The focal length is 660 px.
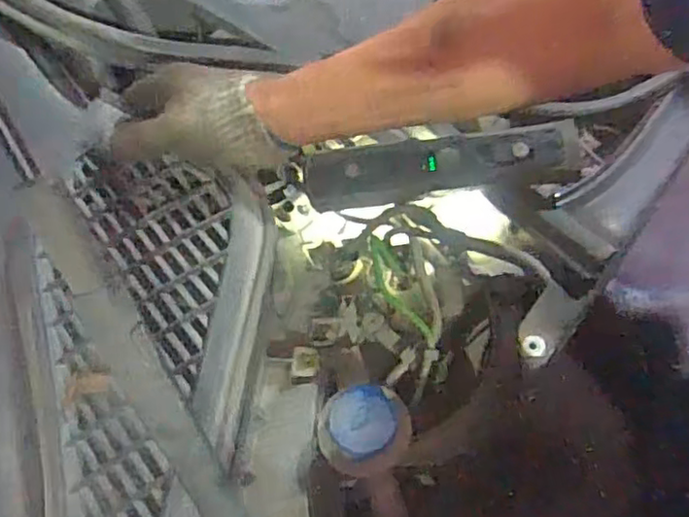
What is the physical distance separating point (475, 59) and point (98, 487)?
1.223ft

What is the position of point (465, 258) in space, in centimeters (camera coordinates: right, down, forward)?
(10.3, 0.0, 56.0)

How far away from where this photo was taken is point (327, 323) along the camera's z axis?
55.7 centimetres

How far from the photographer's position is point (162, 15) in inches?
28.40

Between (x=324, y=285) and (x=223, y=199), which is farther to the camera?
(x=324, y=285)

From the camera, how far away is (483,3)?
1.423ft

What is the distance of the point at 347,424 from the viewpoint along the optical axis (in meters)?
0.465

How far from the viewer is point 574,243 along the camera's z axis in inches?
20.87

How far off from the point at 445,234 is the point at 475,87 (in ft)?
0.469

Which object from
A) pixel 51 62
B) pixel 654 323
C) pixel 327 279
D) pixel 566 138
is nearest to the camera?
pixel 654 323

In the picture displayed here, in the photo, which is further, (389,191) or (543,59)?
(389,191)

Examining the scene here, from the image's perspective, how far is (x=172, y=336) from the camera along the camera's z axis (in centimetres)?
46.1

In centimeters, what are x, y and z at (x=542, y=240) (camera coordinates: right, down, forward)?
(16.5, -1.5, 54.0)

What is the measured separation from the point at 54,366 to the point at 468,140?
14.30 inches

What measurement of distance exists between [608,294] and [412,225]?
6.64 inches

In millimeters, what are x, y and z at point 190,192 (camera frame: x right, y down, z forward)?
(-119, -51, 515)

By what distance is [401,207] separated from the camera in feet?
1.859

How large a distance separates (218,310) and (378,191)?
173 millimetres

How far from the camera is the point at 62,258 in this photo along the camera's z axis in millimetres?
275

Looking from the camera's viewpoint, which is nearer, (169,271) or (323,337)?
(169,271)

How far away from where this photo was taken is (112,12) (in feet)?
2.400

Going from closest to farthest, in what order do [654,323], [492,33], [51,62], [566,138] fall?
[492,33]
[654,323]
[566,138]
[51,62]

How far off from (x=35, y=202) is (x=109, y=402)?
22.8 cm
